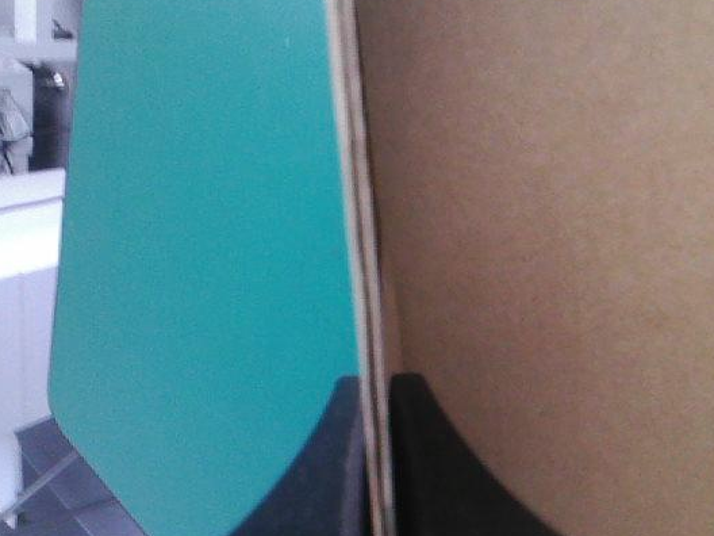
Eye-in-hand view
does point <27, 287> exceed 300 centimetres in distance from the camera nope
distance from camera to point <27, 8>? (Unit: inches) 67.2 inches
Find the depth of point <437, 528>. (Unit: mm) 72 millimetres
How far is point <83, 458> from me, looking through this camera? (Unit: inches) 23.3 inches
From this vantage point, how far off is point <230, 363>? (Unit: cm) 42.5 centimetres
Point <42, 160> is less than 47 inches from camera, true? nope
